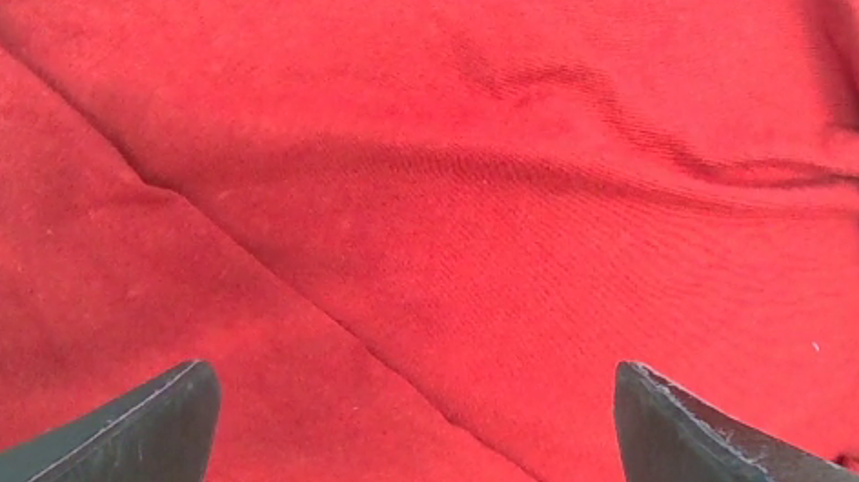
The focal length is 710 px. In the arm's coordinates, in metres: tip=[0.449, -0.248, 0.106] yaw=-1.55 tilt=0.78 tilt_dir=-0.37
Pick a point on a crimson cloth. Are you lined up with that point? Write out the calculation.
Crimson cloth: at (417, 120)
Spot straight below the gripper: (325, 299)
Gap right in the image ≈ 0.031 m
Gap up in the image ≈ 0.057 m
Image right, in the arm's axes = (cos(yaw), sin(yaw)) = (cos(-1.55), sin(-1.55)) = (0.021, -1.000)
Image up, in the arm's axes = (-sin(yaw), cos(yaw)) = (1.000, 0.021)
Move = gap right × image right + gap up × image up = 0.031 × (0.021, -1.000) + 0.057 × (1.000, 0.021) = (0.058, -0.030) m
Target = tip + move = (0.449, -0.248) + (0.058, -0.030) = (0.507, -0.278) m
Distance to move = √(0.058² + (-0.030)²) = 0.065 m
Lined up (within 0.02 m)? 0.065 ≥ 0.02, so no
